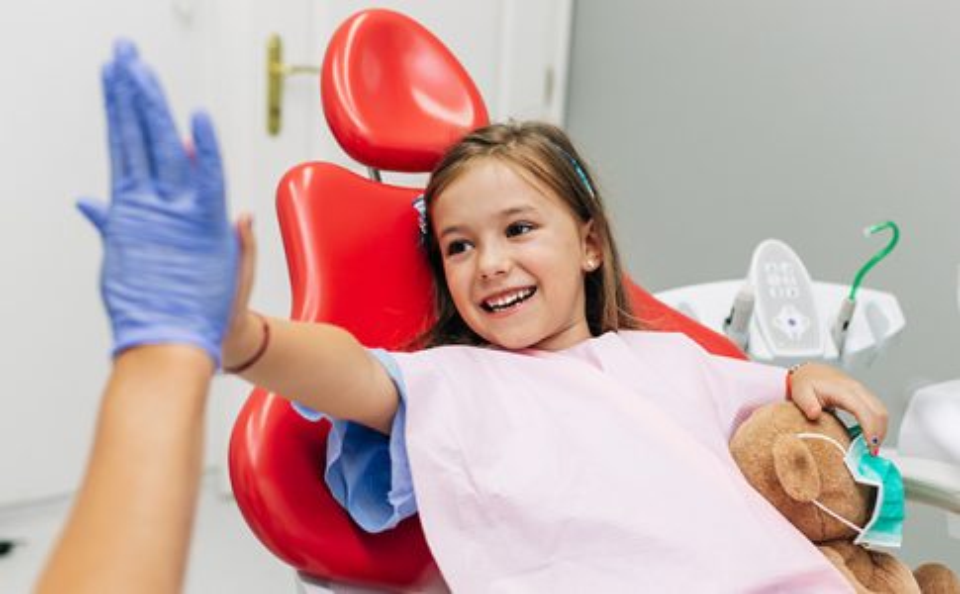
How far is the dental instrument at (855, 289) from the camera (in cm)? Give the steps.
Edge pixels: (894, 221), (834, 345)
Physical span ≈ 19.8 cm
Span in the image = sqrt((894 - 834)^2 + (345 - 221)^2) = 138 px
Focal length ≈ 920 px
Distance from the camera = focal length * physical span / span in the image = 920 * 19.8 / 138 = 132.0 cm
